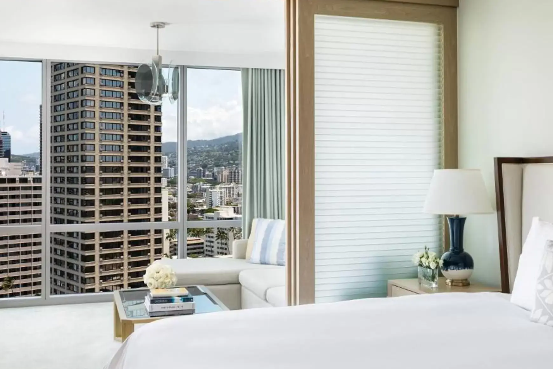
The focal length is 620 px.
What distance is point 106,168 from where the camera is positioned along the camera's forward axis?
6506 mm

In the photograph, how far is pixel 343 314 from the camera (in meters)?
2.69

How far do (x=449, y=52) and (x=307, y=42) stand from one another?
106 centimetres

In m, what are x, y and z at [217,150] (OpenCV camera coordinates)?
(-0.66, -0.38, 6.96)

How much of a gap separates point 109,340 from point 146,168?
2.34 meters

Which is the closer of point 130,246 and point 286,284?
point 286,284

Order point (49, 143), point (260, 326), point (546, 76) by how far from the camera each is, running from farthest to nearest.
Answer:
point (49, 143) > point (546, 76) > point (260, 326)

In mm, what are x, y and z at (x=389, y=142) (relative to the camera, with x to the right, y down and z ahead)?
(777, -289, 4252)

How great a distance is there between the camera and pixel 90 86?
6.44m

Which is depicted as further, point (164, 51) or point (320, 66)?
point (164, 51)

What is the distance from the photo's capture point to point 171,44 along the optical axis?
6140 millimetres

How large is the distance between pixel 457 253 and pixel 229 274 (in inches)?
96.2

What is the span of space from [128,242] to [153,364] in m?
4.67

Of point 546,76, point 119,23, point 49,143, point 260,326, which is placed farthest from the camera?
point 49,143

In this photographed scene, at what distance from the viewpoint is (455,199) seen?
3.66 meters

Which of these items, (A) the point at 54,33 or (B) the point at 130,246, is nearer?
(A) the point at 54,33

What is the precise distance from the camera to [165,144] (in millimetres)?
6754

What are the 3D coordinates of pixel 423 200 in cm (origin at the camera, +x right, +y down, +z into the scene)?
(103, 11, 433)

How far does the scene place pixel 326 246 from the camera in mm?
4106

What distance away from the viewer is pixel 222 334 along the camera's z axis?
241 cm

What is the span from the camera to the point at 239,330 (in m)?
2.45

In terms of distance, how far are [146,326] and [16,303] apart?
4174 millimetres

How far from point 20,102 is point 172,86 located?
1.82 meters
